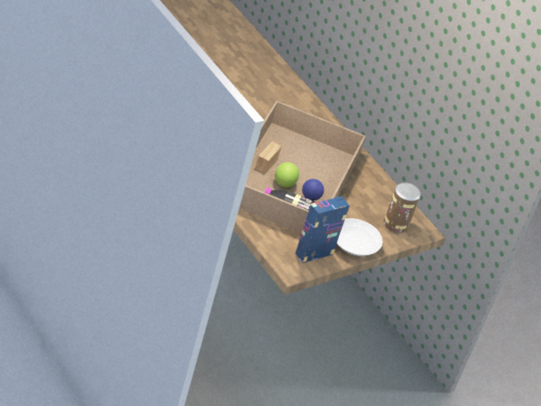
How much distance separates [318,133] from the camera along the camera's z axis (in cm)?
413.2

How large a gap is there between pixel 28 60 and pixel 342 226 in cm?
96.5

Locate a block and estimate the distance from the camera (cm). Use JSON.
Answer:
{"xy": [268, 157], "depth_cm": 397.1}

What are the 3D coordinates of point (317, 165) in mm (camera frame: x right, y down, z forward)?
(125, -100, 4070)

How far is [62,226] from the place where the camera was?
13.440 feet

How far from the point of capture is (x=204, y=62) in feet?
10.83

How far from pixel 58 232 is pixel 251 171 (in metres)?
0.56

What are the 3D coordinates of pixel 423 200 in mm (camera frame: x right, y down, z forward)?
(449, -6, 4476)

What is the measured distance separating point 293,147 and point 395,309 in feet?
2.76

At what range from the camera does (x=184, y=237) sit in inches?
139.69

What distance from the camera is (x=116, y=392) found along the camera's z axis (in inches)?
159.43

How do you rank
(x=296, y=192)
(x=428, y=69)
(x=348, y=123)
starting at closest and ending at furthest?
(x=296, y=192) < (x=428, y=69) < (x=348, y=123)

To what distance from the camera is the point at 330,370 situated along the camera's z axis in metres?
4.55

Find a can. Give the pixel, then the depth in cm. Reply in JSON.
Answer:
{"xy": [401, 207], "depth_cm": 388.0}

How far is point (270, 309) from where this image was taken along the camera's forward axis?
15.358 ft

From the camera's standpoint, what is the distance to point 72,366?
4251 mm

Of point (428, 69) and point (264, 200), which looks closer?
point (264, 200)

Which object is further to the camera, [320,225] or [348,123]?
[348,123]

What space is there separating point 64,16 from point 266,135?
2.150 feet
